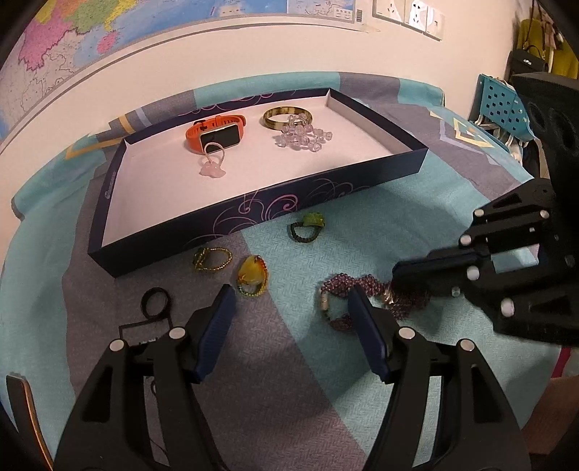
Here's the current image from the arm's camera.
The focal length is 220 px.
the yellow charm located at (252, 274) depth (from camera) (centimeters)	12.3
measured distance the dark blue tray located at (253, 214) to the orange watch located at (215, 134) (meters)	0.113
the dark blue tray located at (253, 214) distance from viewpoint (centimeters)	14.5
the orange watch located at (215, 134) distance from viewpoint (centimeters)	19.8
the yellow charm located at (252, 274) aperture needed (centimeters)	1.8
